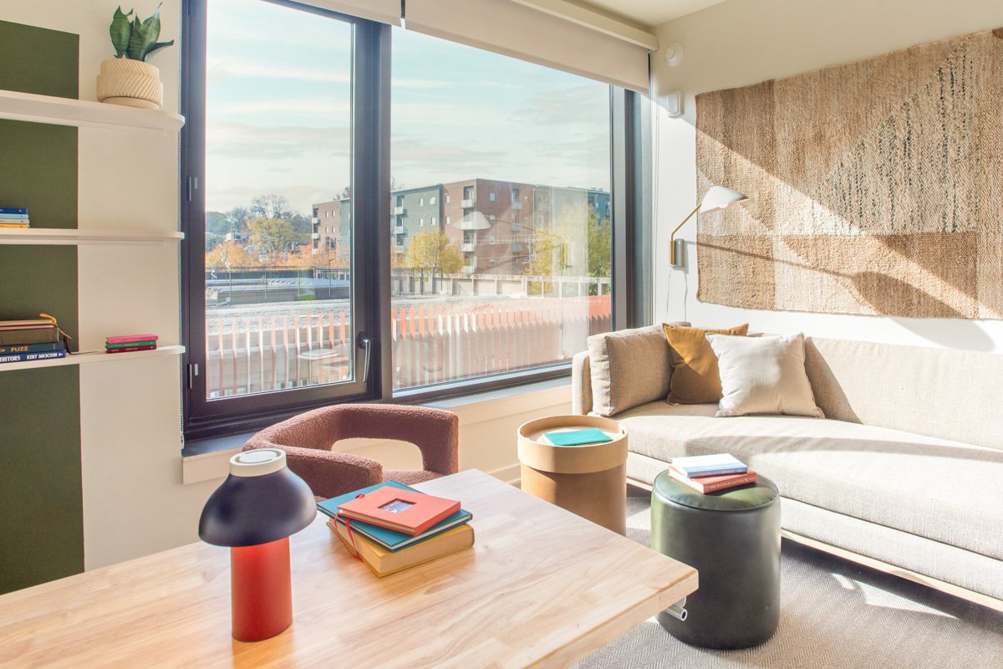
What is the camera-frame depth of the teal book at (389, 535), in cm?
129.7
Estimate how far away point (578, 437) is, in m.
2.314
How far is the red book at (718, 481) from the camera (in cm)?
196.6
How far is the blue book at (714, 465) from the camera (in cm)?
204.7
